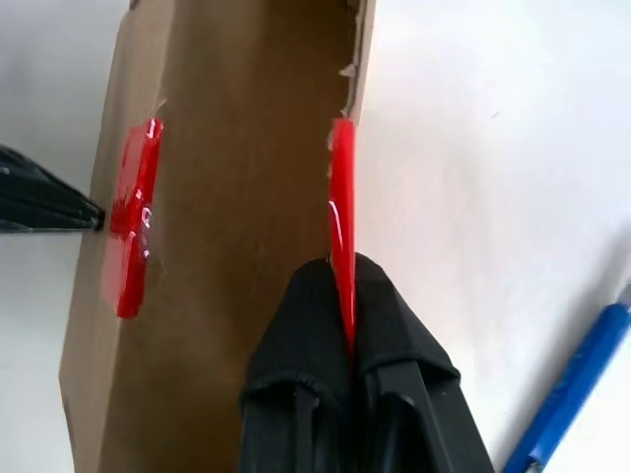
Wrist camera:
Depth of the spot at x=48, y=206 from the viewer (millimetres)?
124mm
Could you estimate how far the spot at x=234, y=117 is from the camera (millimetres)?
124mm
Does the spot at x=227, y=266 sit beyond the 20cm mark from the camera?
Nope
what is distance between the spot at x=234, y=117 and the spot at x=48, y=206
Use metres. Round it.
0.07m
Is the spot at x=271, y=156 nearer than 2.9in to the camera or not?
Nope
